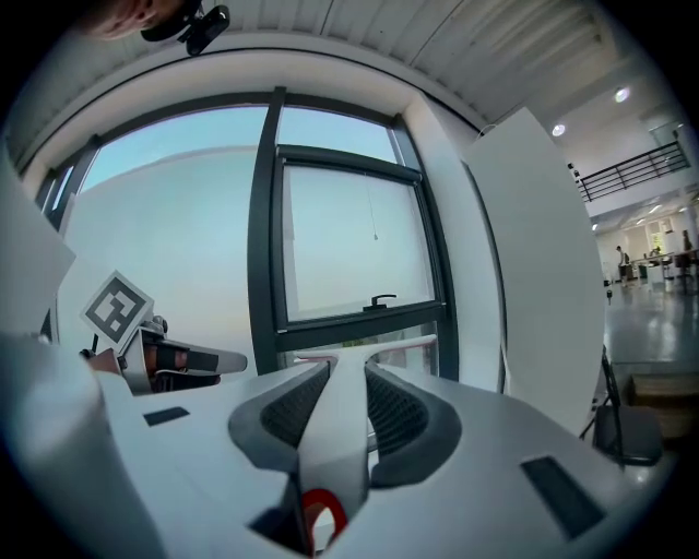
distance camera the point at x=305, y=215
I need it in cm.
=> roughly 73.1cm
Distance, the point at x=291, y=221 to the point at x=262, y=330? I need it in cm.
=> roughly 48.2cm
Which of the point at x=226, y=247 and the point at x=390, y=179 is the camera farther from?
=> the point at x=390, y=179
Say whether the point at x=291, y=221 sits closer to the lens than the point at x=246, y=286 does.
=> no
